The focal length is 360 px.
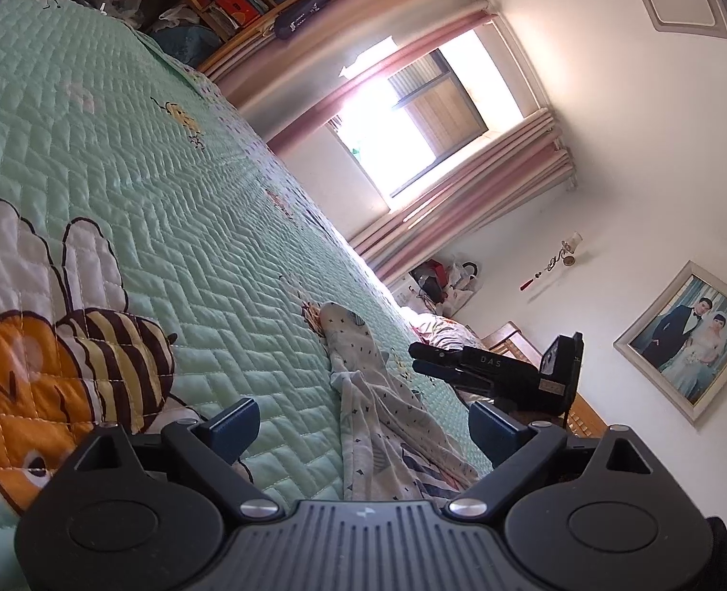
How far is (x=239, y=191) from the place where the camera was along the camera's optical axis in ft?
1.462

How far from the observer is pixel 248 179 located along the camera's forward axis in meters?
0.557

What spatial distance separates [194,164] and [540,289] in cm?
254.5

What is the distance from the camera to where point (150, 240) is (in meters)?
0.180

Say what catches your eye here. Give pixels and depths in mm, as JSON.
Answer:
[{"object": "green quilted bedspread", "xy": [179, 190], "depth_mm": 269}]

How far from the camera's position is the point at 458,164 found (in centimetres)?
252.4

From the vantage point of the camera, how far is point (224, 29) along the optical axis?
1.479 meters

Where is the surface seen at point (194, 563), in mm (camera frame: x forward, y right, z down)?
(40, -27, 42)

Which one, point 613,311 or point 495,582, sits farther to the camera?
point 613,311

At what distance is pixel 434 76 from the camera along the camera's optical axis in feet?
9.567

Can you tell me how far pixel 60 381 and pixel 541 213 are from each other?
338.4 cm

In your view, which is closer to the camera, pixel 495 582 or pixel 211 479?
pixel 495 582

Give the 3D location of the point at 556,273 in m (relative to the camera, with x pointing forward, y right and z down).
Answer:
(2.410, 1.447, -0.188)

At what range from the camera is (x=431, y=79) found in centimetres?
292.4

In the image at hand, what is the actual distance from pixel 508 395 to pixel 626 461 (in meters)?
0.281

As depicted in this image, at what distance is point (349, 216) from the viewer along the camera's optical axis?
2.606 meters

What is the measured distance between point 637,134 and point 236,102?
2621mm

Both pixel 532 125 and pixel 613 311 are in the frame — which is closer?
pixel 613 311
